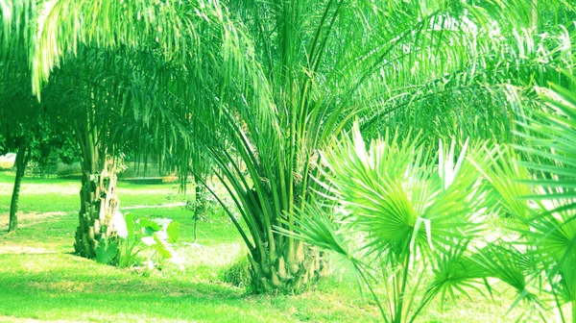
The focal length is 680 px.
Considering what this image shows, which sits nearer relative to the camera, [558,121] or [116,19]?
[558,121]

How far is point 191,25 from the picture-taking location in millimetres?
5434

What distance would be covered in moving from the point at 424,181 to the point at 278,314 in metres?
3.79

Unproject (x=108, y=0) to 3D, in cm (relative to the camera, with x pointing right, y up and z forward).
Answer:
(-116, 104, 441)

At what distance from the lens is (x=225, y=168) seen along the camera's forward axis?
25.5 feet

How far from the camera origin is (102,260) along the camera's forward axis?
10.8 meters

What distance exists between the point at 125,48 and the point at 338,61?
101 inches

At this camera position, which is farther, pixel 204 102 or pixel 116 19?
pixel 204 102

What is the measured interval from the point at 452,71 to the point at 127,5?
12.6 feet

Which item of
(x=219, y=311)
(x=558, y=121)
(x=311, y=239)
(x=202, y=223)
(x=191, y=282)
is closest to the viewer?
(x=558, y=121)

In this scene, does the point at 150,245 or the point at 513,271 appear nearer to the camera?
the point at 513,271

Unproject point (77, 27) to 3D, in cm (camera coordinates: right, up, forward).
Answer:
(-131, 84, 425)

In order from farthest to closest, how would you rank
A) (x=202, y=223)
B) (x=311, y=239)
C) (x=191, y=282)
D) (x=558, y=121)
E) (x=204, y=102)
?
(x=202, y=223), (x=191, y=282), (x=204, y=102), (x=311, y=239), (x=558, y=121)

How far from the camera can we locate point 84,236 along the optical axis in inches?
444

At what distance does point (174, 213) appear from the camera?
19.4 meters

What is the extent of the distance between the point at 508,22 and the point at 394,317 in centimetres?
301

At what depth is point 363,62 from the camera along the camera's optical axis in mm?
7504

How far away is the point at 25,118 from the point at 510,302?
6.48 meters

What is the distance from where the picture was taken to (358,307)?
27.5 feet

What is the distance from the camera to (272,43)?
8211 millimetres

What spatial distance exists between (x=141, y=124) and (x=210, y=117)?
688 mm

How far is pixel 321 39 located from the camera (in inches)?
304

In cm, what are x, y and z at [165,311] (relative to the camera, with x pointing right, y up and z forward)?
(-131, -161, 731)
